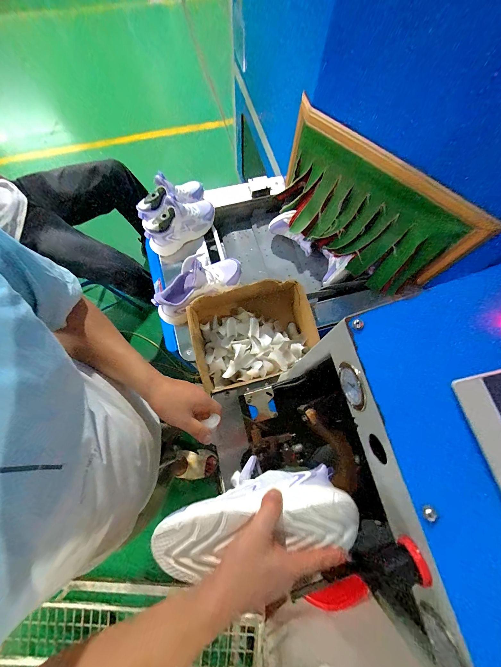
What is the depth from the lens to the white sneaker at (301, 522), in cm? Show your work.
Opposite edges: (149, 546), (356, 504)
Real size across the line of sight ≈ 31.1 cm
Apparent size = √((356 − 149)² + (546 − 504)²) = 211 px
Focal length ≈ 260 px
Depth = focal length × real size ÷ apparent size = 260 × 31.1 ÷ 211 = 38.3 cm
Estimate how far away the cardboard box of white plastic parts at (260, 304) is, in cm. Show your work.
Opposite edges: (192, 349), (313, 316)
Real size across the line of sight ≈ 34.9 cm
Apparent size = √((313 − 192)² + (349 − 316)²) = 125 px
Depth = focal length × real size ÷ apparent size = 260 × 34.9 ÷ 125 = 72.6 cm
